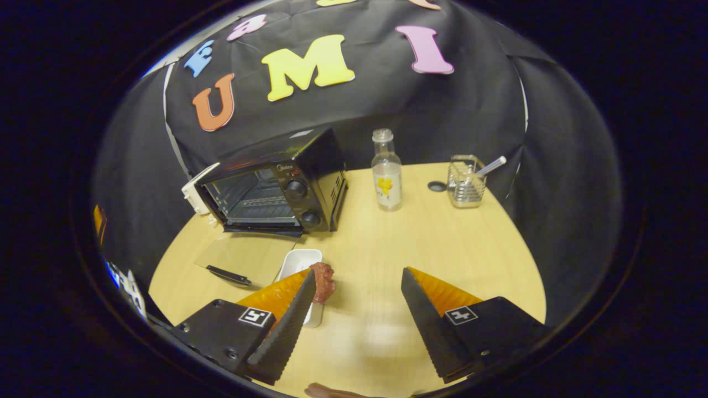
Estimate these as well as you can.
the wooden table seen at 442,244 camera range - 292 mm.
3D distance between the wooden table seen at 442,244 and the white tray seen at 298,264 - 263 mm.
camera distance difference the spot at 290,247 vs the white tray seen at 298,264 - 69 mm.
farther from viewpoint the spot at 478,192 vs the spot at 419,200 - The spot at 419,200.
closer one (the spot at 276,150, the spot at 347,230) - The spot at 276,150.
